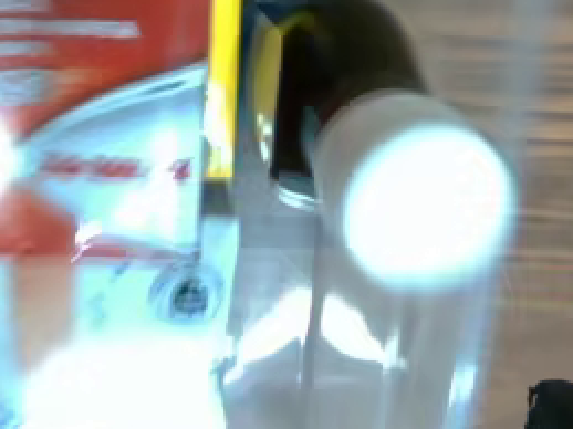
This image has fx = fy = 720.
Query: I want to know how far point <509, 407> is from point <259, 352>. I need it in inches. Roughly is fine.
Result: 4 in
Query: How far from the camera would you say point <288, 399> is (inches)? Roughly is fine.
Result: 11 in
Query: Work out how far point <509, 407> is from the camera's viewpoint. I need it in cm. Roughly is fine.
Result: 31 cm
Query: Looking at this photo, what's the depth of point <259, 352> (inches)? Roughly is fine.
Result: 11 in
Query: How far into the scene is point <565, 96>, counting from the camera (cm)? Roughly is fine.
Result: 25 cm
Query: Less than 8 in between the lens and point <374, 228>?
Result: yes
